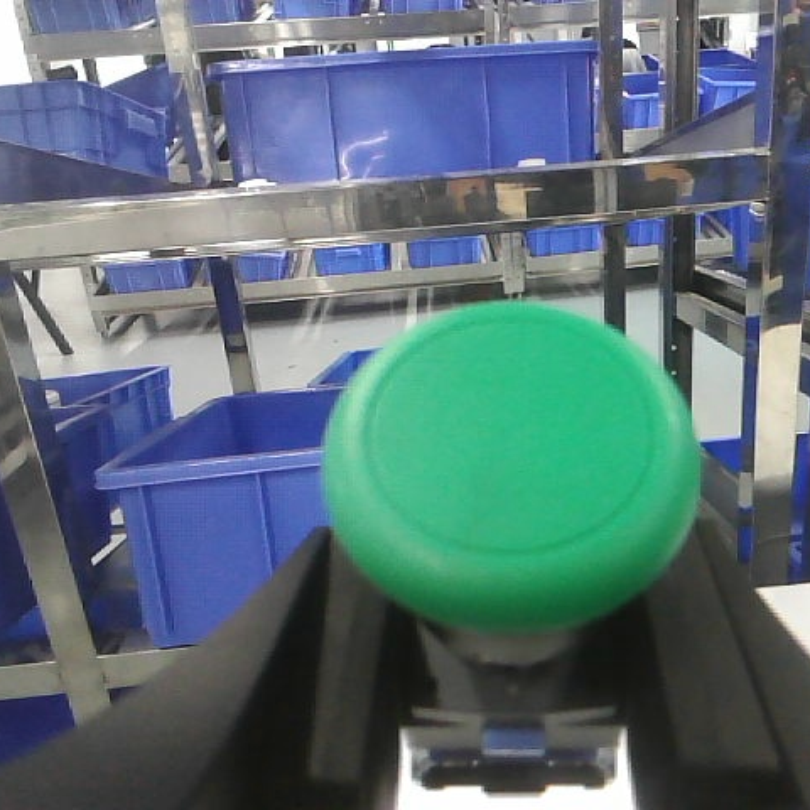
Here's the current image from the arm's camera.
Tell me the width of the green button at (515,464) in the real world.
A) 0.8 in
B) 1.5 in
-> B)
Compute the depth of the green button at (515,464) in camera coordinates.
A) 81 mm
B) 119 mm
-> A)
